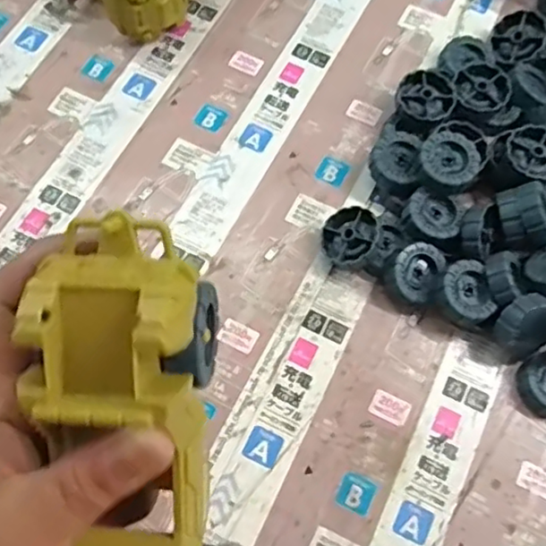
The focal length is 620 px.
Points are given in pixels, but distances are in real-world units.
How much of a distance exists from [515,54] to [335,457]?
319mm

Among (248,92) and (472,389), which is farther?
(248,92)

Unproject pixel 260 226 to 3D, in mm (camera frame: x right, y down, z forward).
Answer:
(-9, -30, 415)

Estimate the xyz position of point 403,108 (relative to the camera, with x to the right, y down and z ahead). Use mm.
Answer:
(88, -110, 432)

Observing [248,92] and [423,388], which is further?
[248,92]

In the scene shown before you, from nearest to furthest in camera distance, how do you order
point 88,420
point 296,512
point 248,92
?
point 88,420
point 296,512
point 248,92

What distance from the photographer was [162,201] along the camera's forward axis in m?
0.419

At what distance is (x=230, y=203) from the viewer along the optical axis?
422 millimetres

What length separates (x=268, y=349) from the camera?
0.380m

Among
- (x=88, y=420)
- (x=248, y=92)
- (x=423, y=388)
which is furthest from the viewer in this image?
(x=248, y=92)

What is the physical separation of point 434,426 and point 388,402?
31 mm

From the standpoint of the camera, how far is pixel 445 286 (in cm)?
37.7

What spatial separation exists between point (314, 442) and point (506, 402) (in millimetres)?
122

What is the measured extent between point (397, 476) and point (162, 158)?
0.260 m

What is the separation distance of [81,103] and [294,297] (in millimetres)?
213

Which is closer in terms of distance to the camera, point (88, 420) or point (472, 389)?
point (88, 420)

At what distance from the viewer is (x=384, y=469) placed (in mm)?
358

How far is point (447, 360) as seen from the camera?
0.388 metres

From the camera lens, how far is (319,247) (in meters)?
0.409

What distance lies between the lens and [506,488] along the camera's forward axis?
36.1 centimetres

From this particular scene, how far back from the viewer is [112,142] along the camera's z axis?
1.438ft

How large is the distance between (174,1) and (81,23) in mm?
87

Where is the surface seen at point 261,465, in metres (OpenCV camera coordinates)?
(-0.006, 0.113, 0.354)
